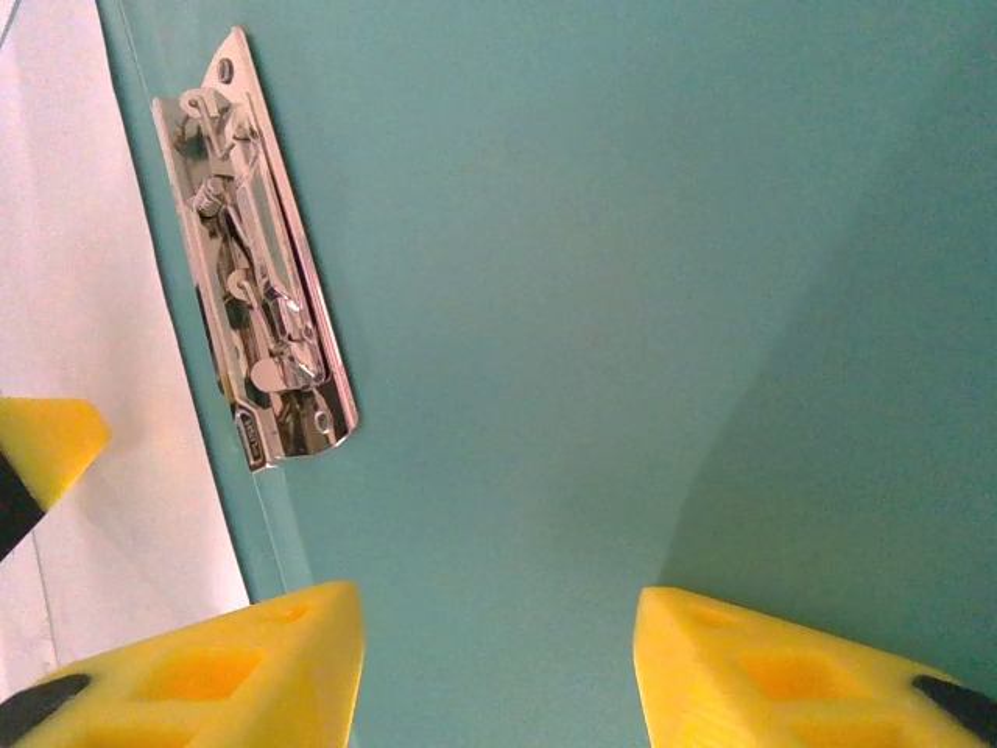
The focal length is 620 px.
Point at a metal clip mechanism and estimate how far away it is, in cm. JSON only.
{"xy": [278, 362], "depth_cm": 13.7}
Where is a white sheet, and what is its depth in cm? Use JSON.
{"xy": [133, 561], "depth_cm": 22.1}
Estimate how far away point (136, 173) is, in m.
0.187
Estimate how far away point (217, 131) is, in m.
0.144
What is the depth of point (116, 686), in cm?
6.2
